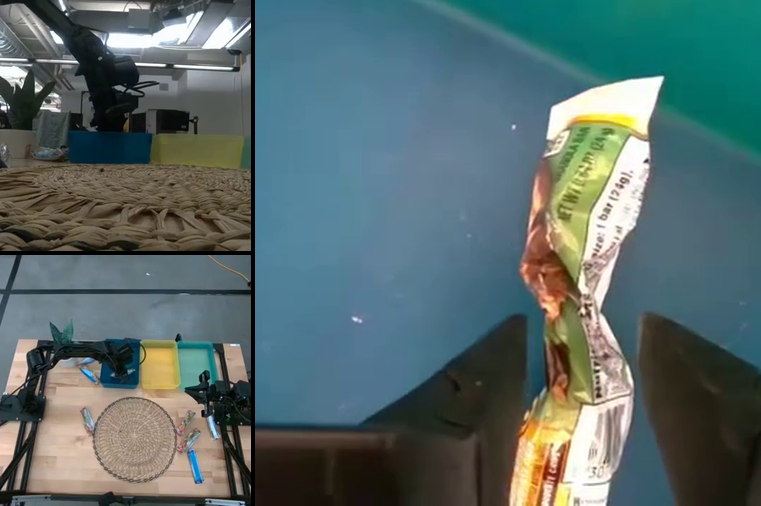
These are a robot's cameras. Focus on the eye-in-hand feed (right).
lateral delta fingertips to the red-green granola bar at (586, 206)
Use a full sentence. Measured sideways from the fingers, the position of the red-green granola bar at (586, 206) is 3 millimeters to the right.
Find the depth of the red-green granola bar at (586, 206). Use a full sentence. The depth at the red-green granola bar at (586, 206) is 103 millimeters.
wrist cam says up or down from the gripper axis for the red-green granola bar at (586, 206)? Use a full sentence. To aim directly at the red-green granola bar at (586, 206), the end effector must shift, in its own camera frame, up.
